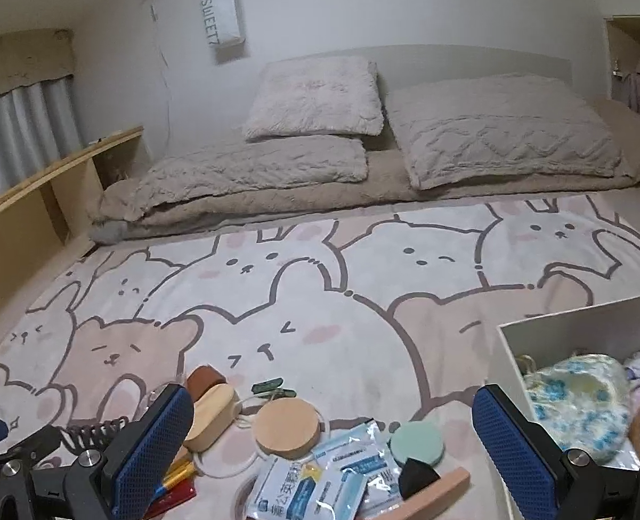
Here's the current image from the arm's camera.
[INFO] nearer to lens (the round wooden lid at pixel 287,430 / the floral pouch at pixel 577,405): The floral pouch
